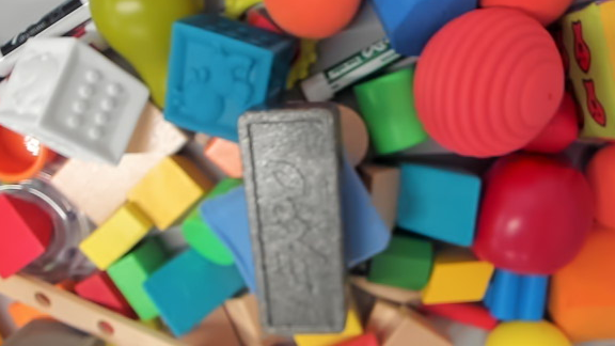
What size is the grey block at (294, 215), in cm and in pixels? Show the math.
True size ≈ 12.5 cm
Opposite edges: (288, 108), (301, 332)
Apparent size = √((301 − 288)² + (332 − 108)²) = 224 px
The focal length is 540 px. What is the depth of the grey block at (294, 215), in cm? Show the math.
Distance = focal length × true size ÷ apparent size = 540 × 12.5 ÷ 224 = 30.1 cm
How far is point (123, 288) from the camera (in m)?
0.369
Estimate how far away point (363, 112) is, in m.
0.352
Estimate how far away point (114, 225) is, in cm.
35.7
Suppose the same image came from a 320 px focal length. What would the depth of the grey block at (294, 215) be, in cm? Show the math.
Distance = focal length × true size ÷ apparent size = 320 × 12.5 ÷ 224 = 17.9 cm
